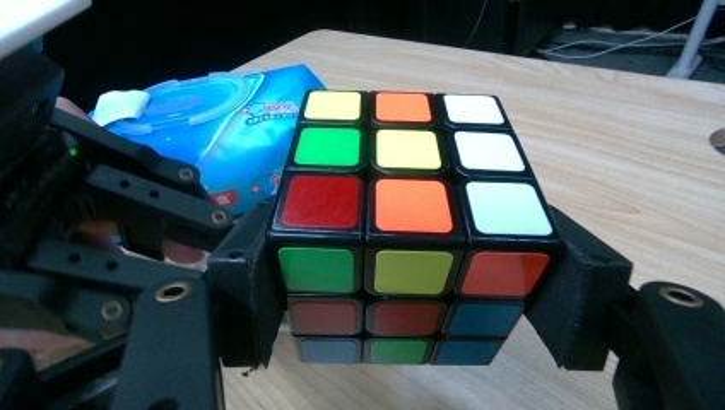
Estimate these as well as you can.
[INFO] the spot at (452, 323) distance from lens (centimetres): 9
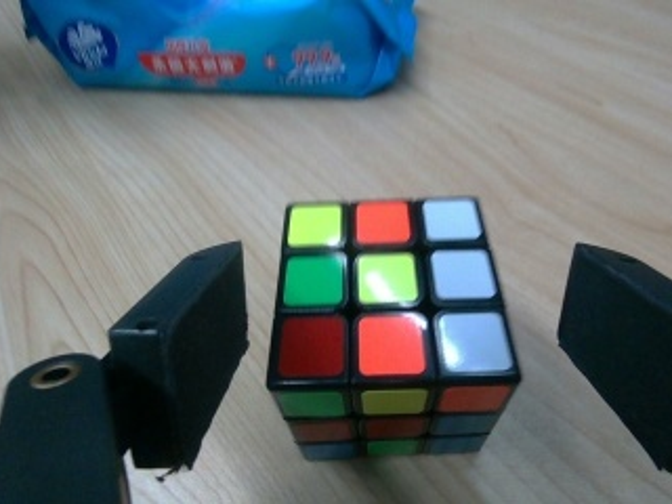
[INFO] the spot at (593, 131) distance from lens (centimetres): 23
